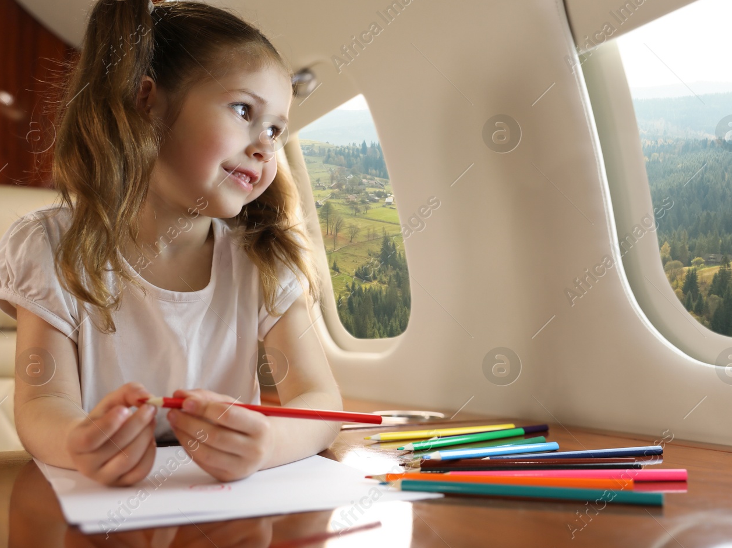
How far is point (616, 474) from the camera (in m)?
0.613
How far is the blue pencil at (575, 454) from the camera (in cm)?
68.6
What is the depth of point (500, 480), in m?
0.575
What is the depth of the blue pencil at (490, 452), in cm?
71.3
